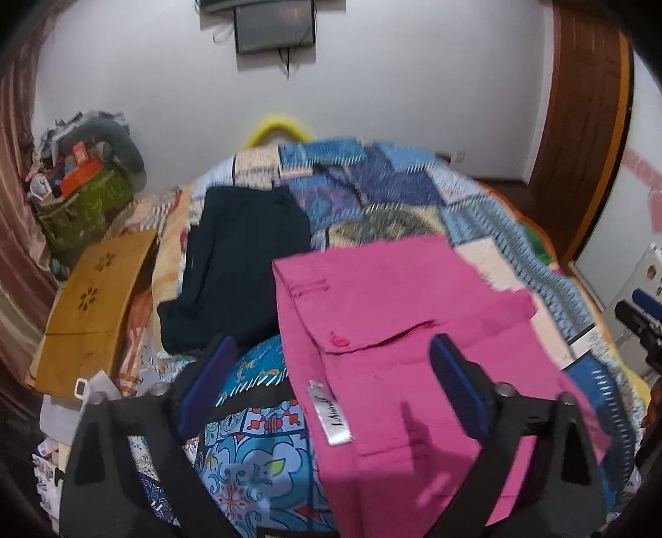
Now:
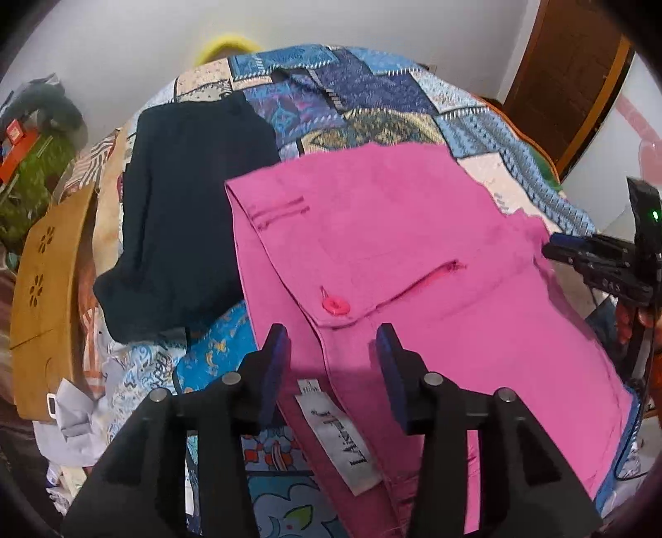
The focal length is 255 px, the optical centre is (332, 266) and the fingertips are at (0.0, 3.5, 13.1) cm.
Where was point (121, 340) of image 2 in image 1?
[171, 352]
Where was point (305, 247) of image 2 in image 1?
[324, 309]
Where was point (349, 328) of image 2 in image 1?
[347, 355]
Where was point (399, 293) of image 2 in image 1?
[386, 339]
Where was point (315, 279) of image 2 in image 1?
[328, 327]
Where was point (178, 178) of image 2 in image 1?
[236, 248]
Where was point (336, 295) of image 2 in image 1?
[342, 336]
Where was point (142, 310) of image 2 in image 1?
[195, 333]
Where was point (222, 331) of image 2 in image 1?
[253, 355]
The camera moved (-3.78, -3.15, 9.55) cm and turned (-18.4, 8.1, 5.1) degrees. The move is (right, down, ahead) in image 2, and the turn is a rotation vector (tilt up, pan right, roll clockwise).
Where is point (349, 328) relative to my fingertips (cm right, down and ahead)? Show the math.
Same point in image 1: (347, 355)
Lens distortion: small
With the camera's turn undone = (347, 355) rotated by (18.4, -8.1, -5.1) degrees = (315, 270)
Disparity in y = 270 - 328 = -58 px
Pixels from centre = 270 - 266 = 4 px
Depth = (focal length * move down - pixels from centre * move ahead) / disparity = (255 * (-3.15) - 4 * 9.55) / (-58) = (-803.25 - 38.2) / (-58) = -841.45 / (-58) = 14.5 cm
Right of the camera = (x - centre x) * depth / focal length = (349 - 332) * 14.5 / 255 = 1.0 cm
Down from the camera = (y - centre y) * depth / focal length = (328 - 266) * 14.5 / 255 = 3.5 cm
Offset = (right, down, depth) - fingertips = (1.0, 3.5, 14.5) - (0.0, 3.5, 13.1) = (1.0, 0.0, 1.4) cm
Would closing now pinch that exact spot? maybe
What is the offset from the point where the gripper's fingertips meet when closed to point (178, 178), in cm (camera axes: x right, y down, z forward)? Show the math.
Same point in image 1: (236, 248)
Lens distortion: too large to triangulate
Estimated depth ~ 24.7 cm
Right of the camera ~ -18.1 cm
Down from the camera ~ -10.4 cm
Offset = (right, down, depth) - fingertips = (-18.1, -10.4, 24.7) - (0.0, 3.5, 13.1) = (-18.1, -13.9, 11.6) cm
Would closing now pinch that exact spot? no
